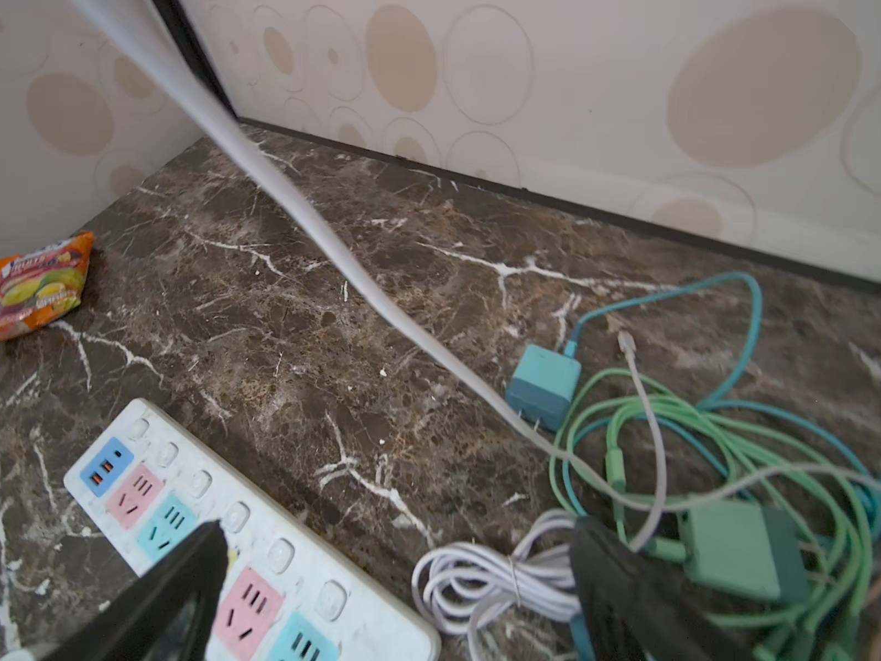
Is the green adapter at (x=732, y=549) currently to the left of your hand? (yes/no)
No.
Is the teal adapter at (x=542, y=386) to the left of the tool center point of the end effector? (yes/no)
No.
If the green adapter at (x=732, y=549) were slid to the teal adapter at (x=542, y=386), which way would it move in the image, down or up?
Up.
